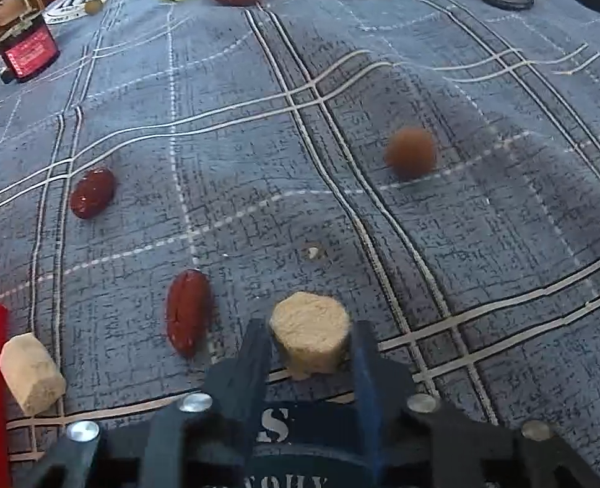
Say whether the surface at <330, 116> sits closer to the lens than the surface at <46, 320> does. Yes or no?
no

How far is the surface at <46, 320> located from the surface at <496, 193>?
Measured point to point, the surface at <46, 320> and the surface at <496, 193> are 0.215 metres apart.

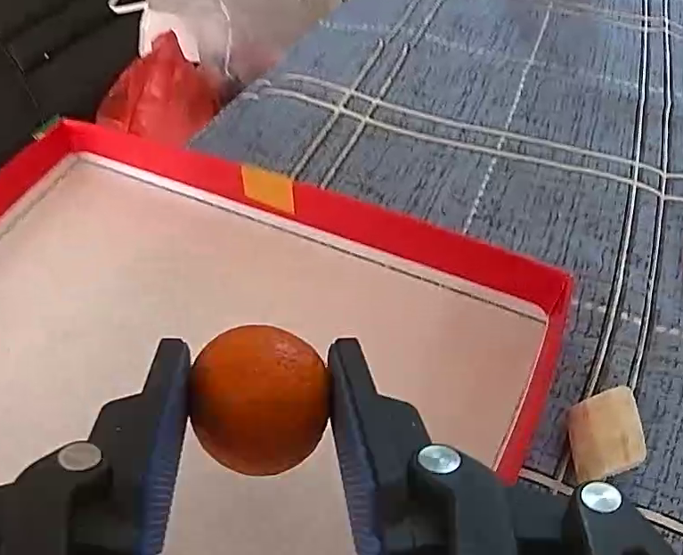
Say whether the surface at <160, 422> sits closer to the lens than the surface at <551, 416> does. Yes or no?
yes

How far is the surface at <160, 422> located from the surface at <84, 104>?
Measured point to point, the surface at <160, 422> and the surface at <84, 104> are 0.925 metres apart.

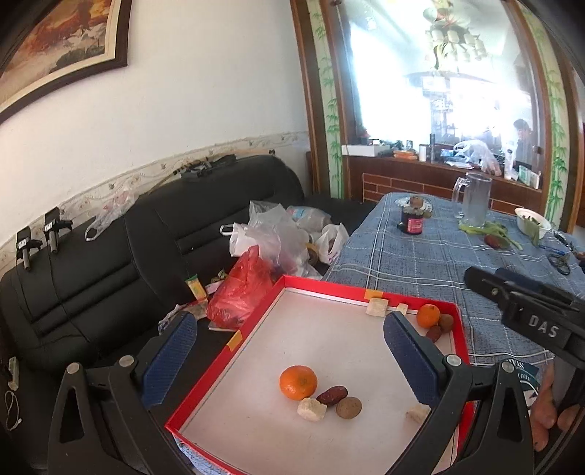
Say whether the surface at <200, 394> sits closer to the lens than the surface at <162, 266> does. Yes or no?
yes

How far is the surface at <360, 377> located from the surface at <162, 266>?
Measured point to point, the surface at <360, 377> and the surface at <162, 266> are 0.851 metres apart.

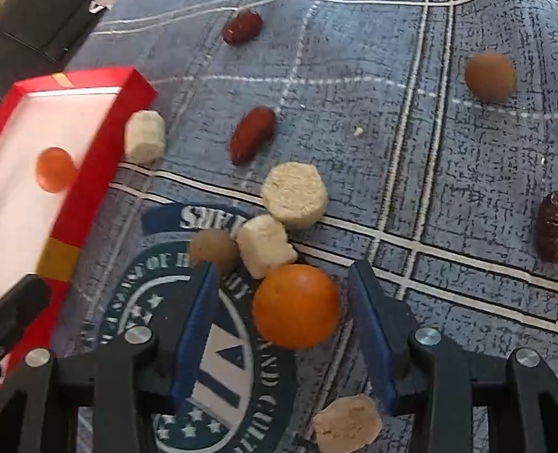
Say whether the surface at <87, 118> sits closer to the lens than the surface at <387, 7> does. Yes or no?
no

How far is the surface at <49, 96> located from the surface at <387, 7>?
Measured point to point, the surface at <49, 96> and the surface at <387, 7> are 0.343 metres apart.

